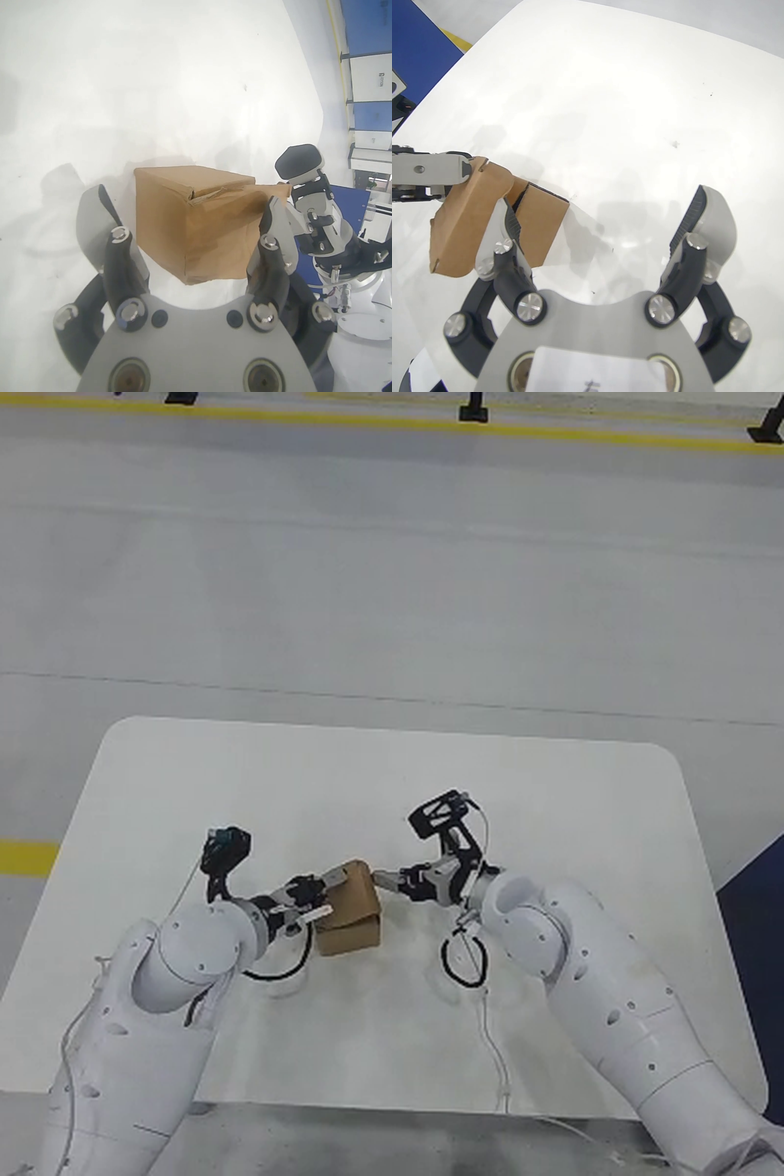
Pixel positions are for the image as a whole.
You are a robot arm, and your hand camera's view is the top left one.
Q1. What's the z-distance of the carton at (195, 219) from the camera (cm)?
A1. It's roughly 11.4 centimeters from the lens.

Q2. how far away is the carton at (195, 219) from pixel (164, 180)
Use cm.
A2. roughly 3.5 centimeters

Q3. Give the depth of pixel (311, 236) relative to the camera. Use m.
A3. 0.181 meters, roughly.

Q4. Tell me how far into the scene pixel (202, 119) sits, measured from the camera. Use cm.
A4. Depth: 21.1 centimeters.

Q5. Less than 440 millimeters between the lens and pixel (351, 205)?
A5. no

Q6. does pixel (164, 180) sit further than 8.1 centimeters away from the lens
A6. yes

